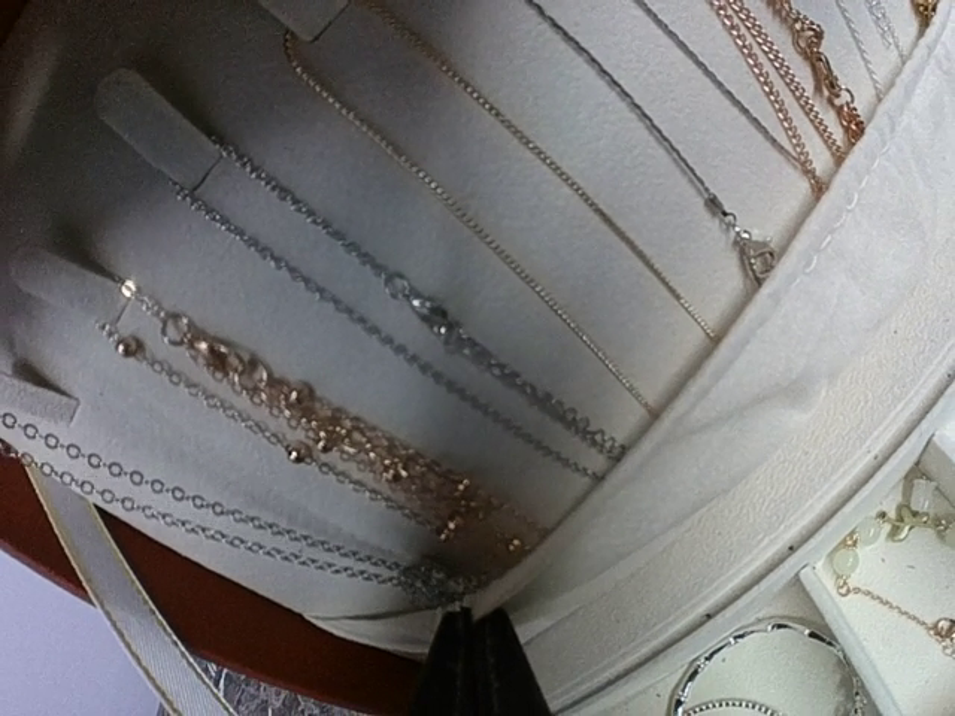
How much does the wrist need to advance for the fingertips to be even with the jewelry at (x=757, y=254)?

About 20 mm.

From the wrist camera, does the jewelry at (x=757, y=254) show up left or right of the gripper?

Pretty sure it's right.

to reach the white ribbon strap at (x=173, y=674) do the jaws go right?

no

